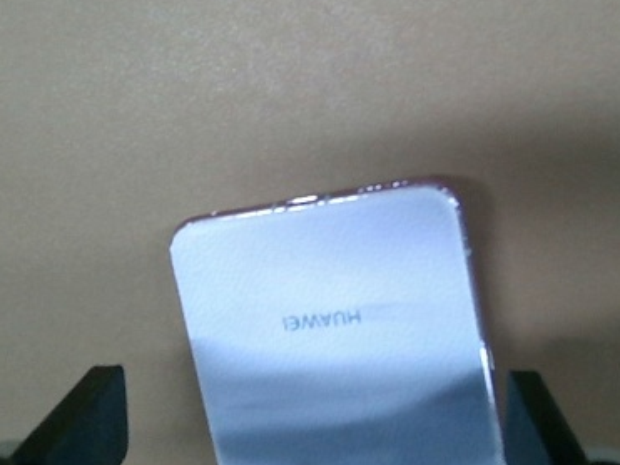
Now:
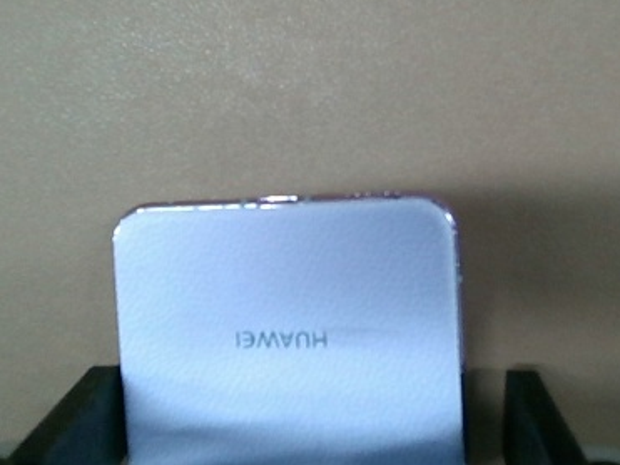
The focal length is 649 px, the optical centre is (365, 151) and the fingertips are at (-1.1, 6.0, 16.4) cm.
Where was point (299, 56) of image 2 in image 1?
[314, 66]
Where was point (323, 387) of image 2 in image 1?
[363, 356]
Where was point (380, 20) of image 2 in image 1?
[383, 27]
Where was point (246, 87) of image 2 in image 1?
[271, 99]
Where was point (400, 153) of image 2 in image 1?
[413, 143]
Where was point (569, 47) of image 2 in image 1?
[559, 33]
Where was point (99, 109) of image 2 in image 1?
[148, 130]
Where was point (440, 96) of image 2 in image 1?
[444, 89]
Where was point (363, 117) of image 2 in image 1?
[377, 116]
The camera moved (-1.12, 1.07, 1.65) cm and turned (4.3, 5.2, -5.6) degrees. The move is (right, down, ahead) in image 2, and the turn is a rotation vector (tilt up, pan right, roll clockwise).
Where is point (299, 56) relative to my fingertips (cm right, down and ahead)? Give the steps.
In image 1: (314, 66)
Lens distortion: small
With the camera's turn undone = (314, 66) rotated by (-4.3, -5.2, 5.6) degrees = (261, 107)
Disparity in y = 107 - 56 = 51 px
Pixels from centre = 107 - 151 = -44 px
Depth = (focal length · move down - pixels from centre · move ahead) / disparity = (649 · 1.07 - (-44) · 1.65) / 51 = (694.43 - (-72.6)) / 51 = 767.03 / 51 = 15.0 cm
Right of the camera = (x - centre x) · depth / focal length = (299 - 365) · 15.0 / 649 = -1.5 cm
Down from the camera = (y - centre y) · depth / focal length = (56 - 151) · 15.0 / 649 = -2.2 cm
From the fingertips = (right, down, depth) - fingertips = (-1.5, -2.2, 15.0) - (-1.1, 6.0, 16.4) = (-0.4, -8.2, -1.4) cm
Would closing now pinch that exact spot? no
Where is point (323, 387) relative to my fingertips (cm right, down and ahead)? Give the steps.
In image 1: (363, 356)
Lens distortion: small
With the camera's turn undone = (363, 356) rotated by (-4.3, -5.2, 5.6) degrees = (280, 408)
Disparity in x = 280 - 323 = -43 px
Pixels from centre = 280 - 365 = -85 px
Depth = (focal length · move right - pixels from centre · move ahead) / disparity = (649 · (-1.12) - (-85) · 1.65) / (-43) = (-726.88 - (-140.25)) / (-43) = -586.63 / (-43) = 13.6 cm
Right of the camera = (x - centre x) · depth / focal length = (323 - 365) · 13.6 / 649 = -0.9 cm
Down from the camera = (y - centre y) · depth / focal length = (387 - 151) · 13.6 / 649 = 4.9 cm
From the fingertips = (right, down, depth) - fingertips = (-0.9, 4.9, 13.6) - (-1.1, 6.0, 16.4) = (0.2, -1.1, -2.8) cm
Would closing now pinch that exact spot? maybe
